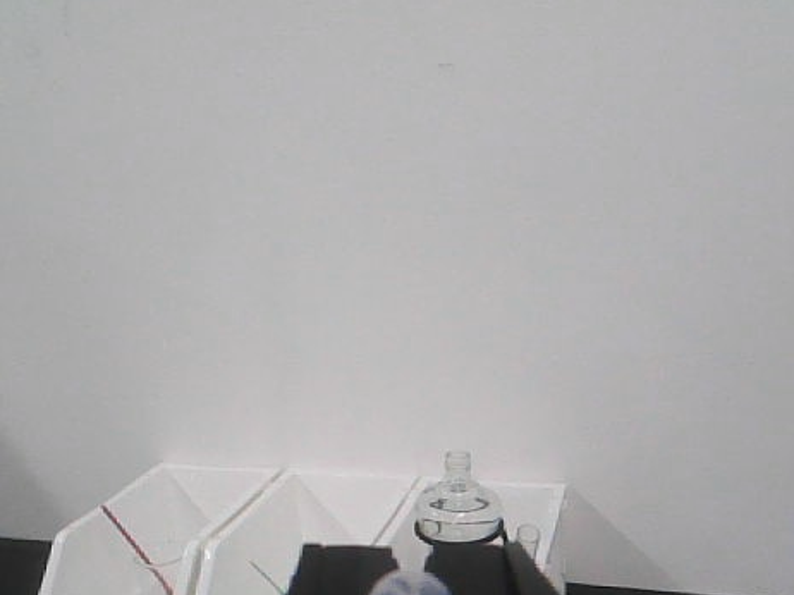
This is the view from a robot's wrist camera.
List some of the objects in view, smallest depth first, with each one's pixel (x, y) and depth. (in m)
1. clear glass bottle: [454, 509]; 0.736 m
2. white plastic bin: [538, 504]; 0.845 m

